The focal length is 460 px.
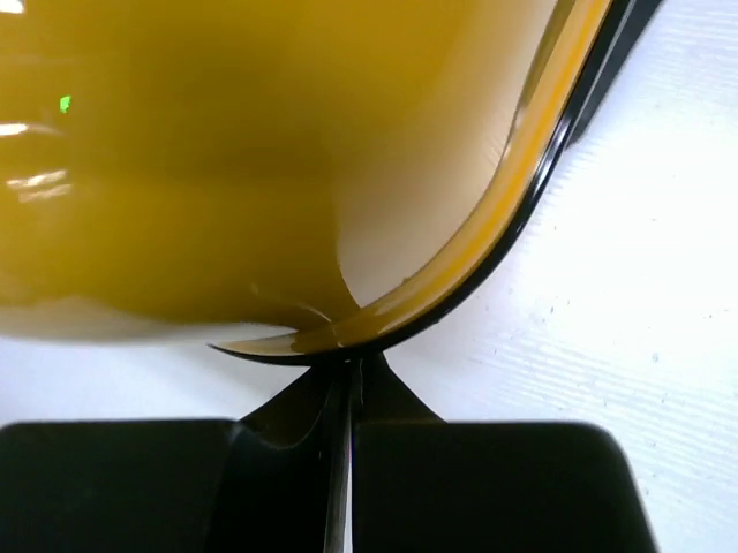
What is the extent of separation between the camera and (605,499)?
30 mm

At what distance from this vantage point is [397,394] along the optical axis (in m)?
0.091

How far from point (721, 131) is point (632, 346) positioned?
10.7 cm

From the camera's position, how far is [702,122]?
0.211 m

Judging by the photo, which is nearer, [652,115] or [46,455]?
[46,455]

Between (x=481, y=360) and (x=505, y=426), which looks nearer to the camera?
(x=505, y=426)

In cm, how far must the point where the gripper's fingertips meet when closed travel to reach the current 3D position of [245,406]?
13.9

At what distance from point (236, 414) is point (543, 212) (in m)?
0.200

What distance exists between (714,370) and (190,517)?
241 mm

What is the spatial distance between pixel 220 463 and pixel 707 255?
0.241 m

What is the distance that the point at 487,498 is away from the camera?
0.030 meters

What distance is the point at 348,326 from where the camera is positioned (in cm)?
9.9

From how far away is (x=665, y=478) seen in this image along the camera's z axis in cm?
20.5

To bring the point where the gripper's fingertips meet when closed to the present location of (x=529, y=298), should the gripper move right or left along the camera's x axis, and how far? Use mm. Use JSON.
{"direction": "right", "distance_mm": 83}

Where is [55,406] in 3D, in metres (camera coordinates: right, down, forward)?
(-0.206, 0.082, 0.294)

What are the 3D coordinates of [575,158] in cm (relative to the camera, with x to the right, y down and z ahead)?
(10.1, -6.0, 22.4)

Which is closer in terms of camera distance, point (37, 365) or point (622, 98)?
point (622, 98)

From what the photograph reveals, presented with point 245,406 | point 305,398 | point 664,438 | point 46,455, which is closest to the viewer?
point 46,455

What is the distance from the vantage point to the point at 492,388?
8.90 inches

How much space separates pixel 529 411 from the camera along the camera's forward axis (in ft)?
0.725

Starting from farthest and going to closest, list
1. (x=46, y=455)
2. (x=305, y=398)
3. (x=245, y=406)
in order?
(x=245, y=406) → (x=305, y=398) → (x=46, y=455)

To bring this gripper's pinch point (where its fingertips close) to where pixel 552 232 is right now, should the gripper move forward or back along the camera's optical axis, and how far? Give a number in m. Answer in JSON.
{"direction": "forward", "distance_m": 0.075}

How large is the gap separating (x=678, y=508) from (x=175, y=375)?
26.9 cm

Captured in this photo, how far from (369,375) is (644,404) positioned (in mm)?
170

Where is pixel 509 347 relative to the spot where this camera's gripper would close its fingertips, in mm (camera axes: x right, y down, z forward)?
(73, 14, 76)

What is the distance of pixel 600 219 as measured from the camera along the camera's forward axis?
219mm

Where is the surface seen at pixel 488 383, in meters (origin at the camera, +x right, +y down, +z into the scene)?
(0.058, 0.051, 0.227)
